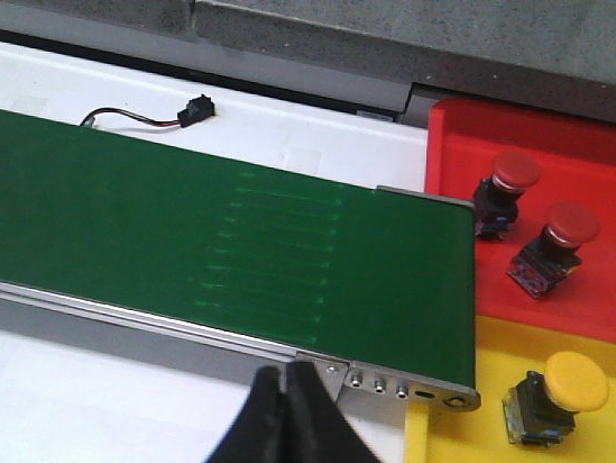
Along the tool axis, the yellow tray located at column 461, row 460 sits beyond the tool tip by 207 mm.
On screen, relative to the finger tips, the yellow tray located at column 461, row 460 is lower.
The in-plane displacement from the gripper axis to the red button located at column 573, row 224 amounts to 208 mm right and 49 mm down.
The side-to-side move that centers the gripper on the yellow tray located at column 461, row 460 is 118 mm right.
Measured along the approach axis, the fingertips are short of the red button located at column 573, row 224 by 292 mm.
